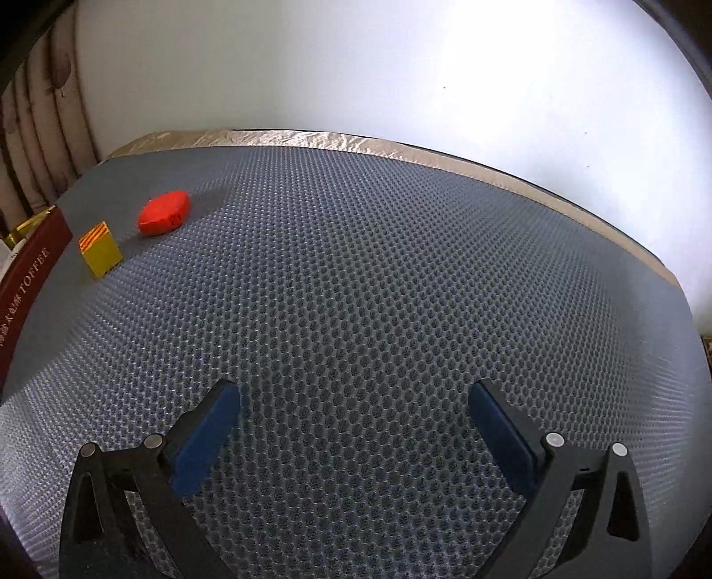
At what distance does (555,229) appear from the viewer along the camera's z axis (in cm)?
22.5

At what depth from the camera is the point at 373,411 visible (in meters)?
0.113

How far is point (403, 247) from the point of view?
0.585 ft

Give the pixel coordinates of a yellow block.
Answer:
[100, 248]

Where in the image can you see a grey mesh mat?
[378, 276]

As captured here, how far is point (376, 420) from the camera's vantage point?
0.363 ft

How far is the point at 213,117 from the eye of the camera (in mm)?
353

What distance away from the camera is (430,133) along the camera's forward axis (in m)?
0.304

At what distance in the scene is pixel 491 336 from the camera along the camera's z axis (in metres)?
0.141

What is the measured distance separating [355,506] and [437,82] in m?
0.394

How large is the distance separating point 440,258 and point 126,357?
0.217 metres

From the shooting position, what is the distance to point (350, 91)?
28.6 centimetres

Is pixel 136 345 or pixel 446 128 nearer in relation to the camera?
pixel 136 345

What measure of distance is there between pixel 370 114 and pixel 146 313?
0.343 metres

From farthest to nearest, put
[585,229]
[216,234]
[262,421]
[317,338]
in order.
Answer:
[585,229] > [216,234] > [317,338] > [262,421]

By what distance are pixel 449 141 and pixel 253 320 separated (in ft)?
1.077

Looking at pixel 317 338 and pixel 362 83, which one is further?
pixel 362 83

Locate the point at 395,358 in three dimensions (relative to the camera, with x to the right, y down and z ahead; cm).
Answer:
(2.0, 2.8, 13.0)

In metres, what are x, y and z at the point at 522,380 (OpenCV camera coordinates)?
(0.092, 0.044, 0.126)
